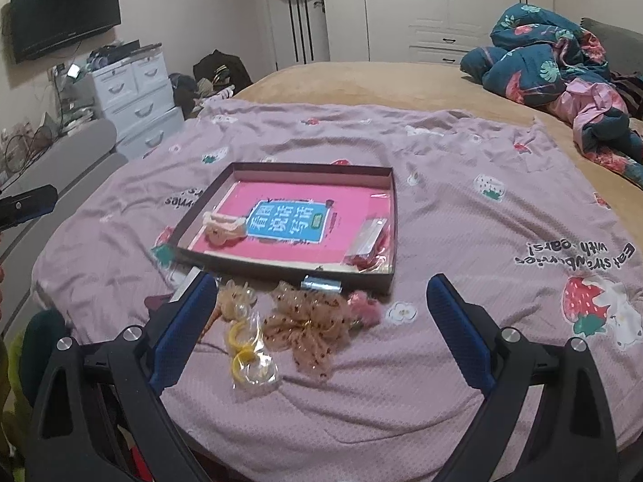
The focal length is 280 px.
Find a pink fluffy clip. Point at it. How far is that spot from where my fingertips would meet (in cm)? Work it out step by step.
Where the fingertips would meet: at (323, 278), depth ≈ 12.9 cm
Pink fluffy clip: at (365, 309), depth ≈ 25.6 cm
Forward = object depth − fingertip depth = 25.6 − 12.9 = 12.7 cm
Right of the fingertips ≈ 4.2 cm
Down from the fingertips ≈ 6.9 cm
Total distance = √(forward² + right² + down²) = √(12.7² + 4.2² + 6.9²) = 15.1 cm
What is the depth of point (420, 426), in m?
0.166
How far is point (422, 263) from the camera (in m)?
0.330
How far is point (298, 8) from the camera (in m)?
2.719
